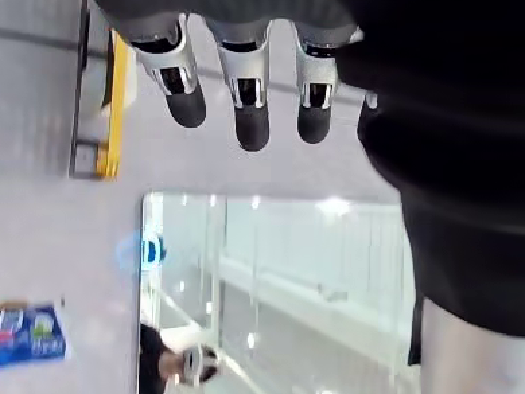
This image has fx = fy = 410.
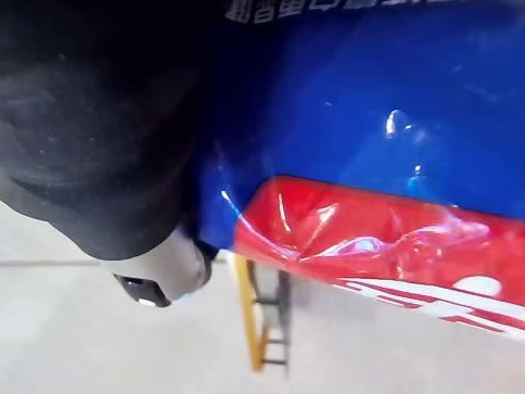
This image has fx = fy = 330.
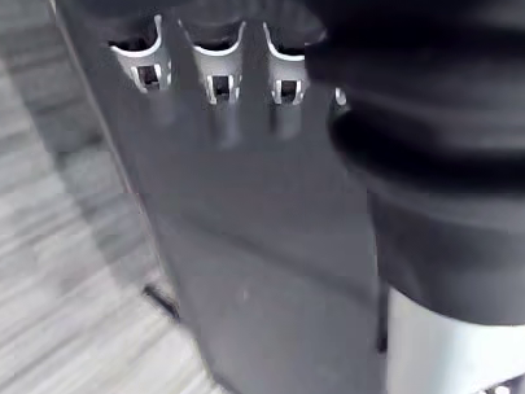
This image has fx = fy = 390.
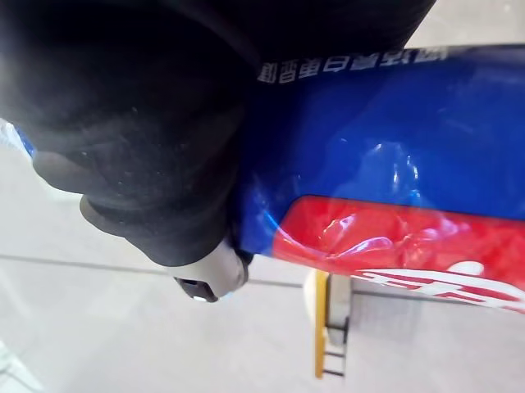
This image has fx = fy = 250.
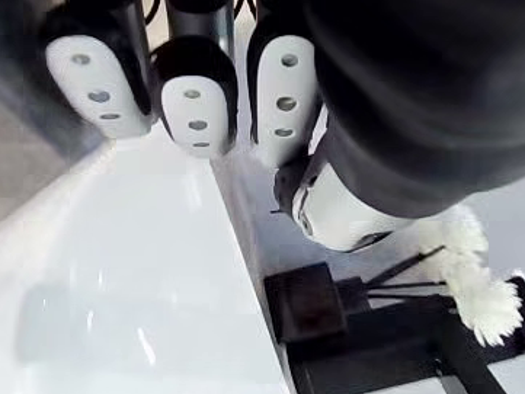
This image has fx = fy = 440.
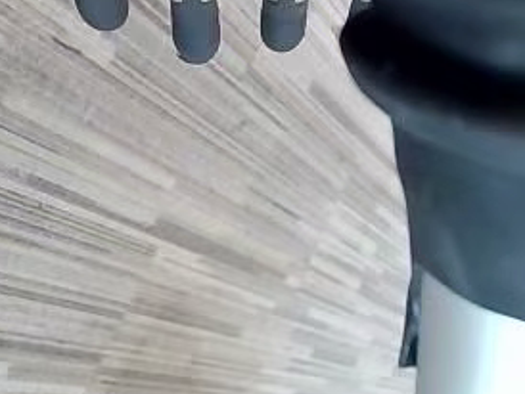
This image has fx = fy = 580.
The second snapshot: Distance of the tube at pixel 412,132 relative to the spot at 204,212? 51 millimetres
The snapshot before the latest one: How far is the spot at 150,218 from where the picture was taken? 171 millimetres
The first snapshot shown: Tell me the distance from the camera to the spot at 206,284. 696 millimetres
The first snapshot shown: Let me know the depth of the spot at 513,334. 98 millimetres
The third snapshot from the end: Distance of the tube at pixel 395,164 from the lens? 66 millimetres
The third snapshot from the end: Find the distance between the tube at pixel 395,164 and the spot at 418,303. 480 millimetres
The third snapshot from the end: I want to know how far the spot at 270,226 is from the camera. 85 millimetres
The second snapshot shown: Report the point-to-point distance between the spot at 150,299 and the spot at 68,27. 79 millimetres
